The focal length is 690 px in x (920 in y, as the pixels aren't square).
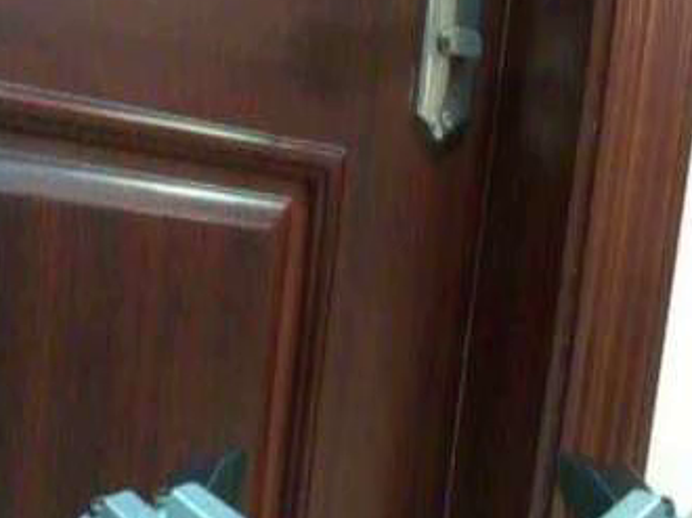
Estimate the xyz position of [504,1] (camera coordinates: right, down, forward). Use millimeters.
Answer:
(119, -145, 505)

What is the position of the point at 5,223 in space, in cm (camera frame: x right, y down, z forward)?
(-19.8, -1.6, 40.4)

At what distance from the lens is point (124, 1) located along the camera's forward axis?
1.347ft

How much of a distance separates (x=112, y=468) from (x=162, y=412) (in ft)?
0.132

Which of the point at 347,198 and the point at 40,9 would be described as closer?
the point at 40,9

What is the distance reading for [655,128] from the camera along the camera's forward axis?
17.32 inches

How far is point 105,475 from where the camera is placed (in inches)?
17.41

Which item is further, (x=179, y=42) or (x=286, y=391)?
(x=286, y=391)

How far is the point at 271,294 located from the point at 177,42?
0.453 feet

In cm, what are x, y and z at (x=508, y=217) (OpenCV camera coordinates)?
(12.2, -2.4, 50.6)

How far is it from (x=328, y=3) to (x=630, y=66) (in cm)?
20.2

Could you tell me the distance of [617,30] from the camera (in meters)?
0.437

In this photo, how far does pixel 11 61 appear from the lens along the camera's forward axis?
38.9cm

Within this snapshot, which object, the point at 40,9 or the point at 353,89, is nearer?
the point at 40,9

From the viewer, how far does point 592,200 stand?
0.449m

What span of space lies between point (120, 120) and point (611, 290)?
1.058ft

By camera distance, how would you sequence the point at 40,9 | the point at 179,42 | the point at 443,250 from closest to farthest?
the point at 40,9 < the point at 179,42 < the point at 443,250

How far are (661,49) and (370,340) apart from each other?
248mm

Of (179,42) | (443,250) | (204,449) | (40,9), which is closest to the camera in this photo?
(40,9)

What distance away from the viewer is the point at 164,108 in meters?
0.427

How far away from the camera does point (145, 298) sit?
17.27 inches

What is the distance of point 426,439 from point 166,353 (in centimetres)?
20.6

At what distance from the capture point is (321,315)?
0.486 metres
